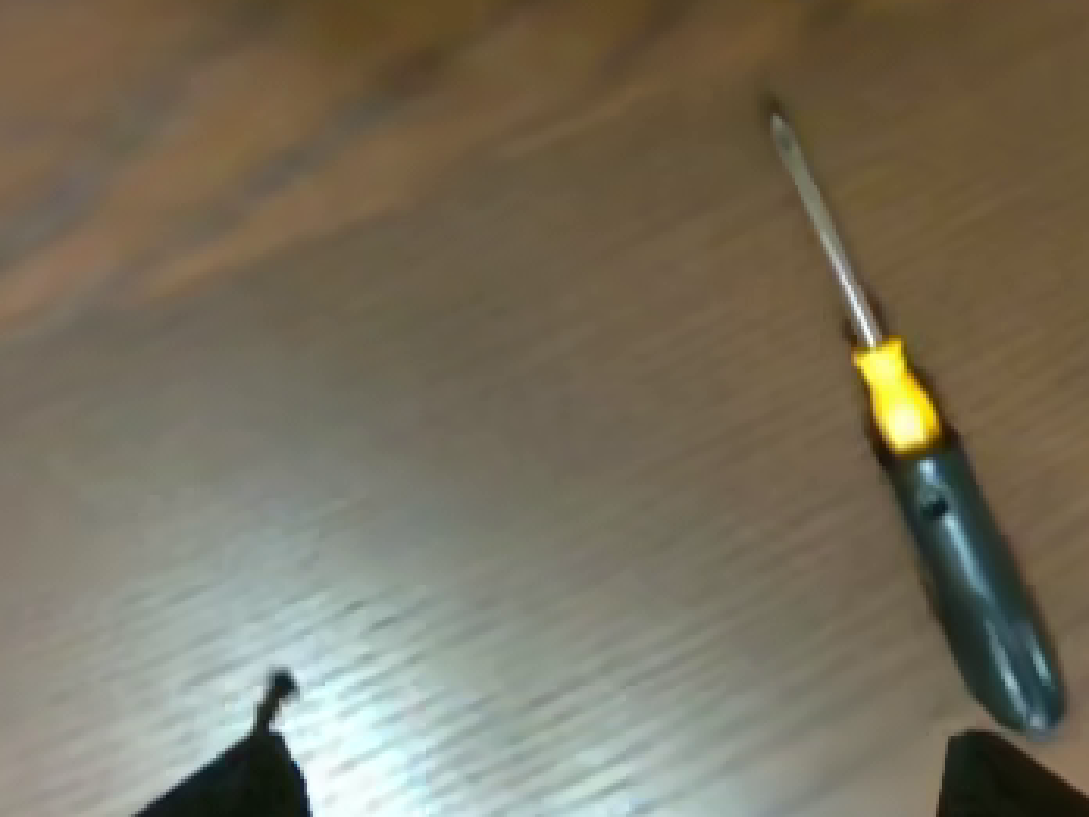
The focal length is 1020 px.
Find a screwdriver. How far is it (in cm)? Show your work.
Location: (940, 524)
Edges: (770, 105), (1039, 732)
Span in pixels = sqrt((1039 - 770)^2 + (732 - 105)^2) = 682 px
True span ≈ 14.7 cm
Depth = focal length * true span / span in pixels = 1020 * 14.7 / 682 = 22.0 cm
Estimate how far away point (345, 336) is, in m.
0.199
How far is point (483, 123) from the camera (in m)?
0.194
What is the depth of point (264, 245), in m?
0.193
